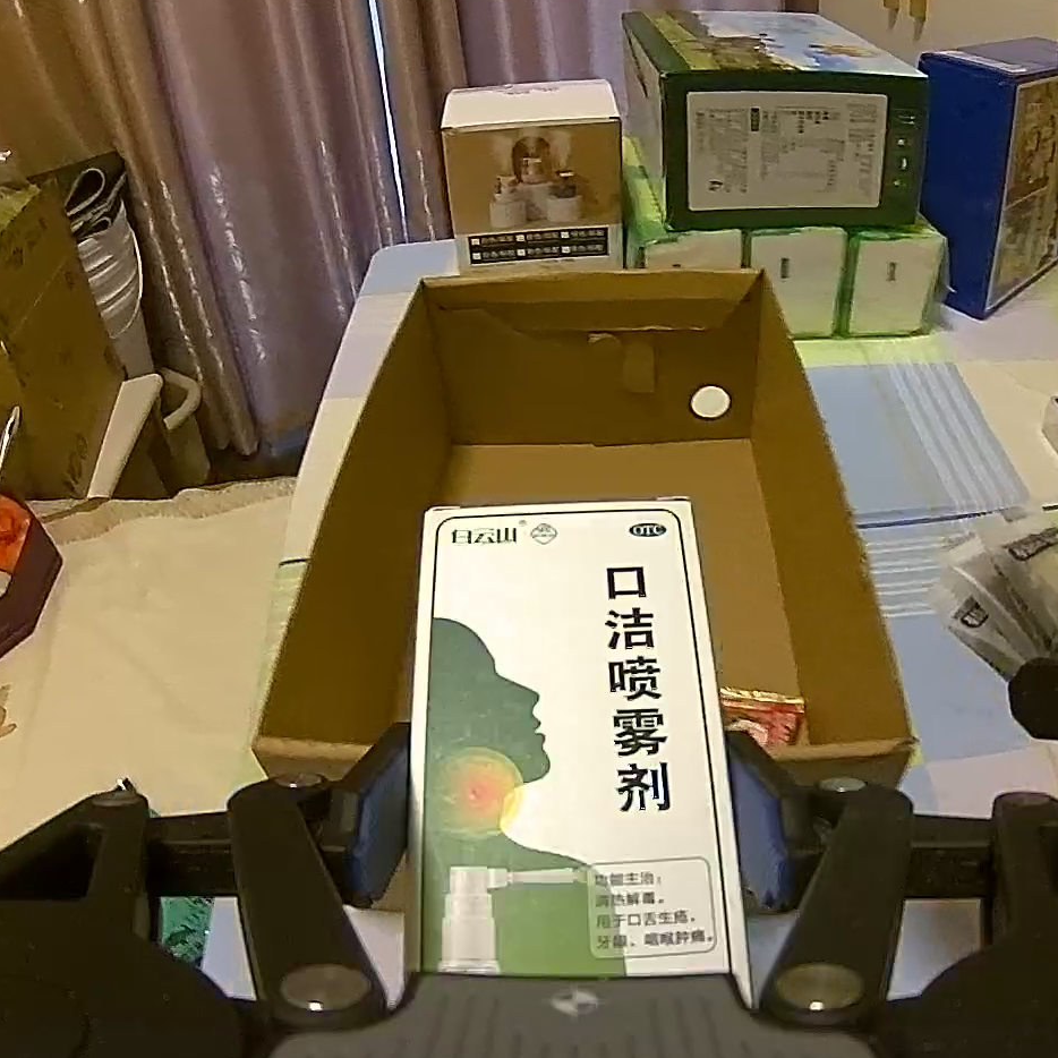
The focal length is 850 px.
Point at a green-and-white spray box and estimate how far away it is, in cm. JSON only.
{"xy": [569, 728], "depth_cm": 14.1}
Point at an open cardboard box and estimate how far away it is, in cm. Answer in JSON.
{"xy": [846, 547], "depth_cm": 32.6}
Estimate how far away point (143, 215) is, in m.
1.436
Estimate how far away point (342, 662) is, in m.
0.349
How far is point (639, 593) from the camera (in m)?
0.157
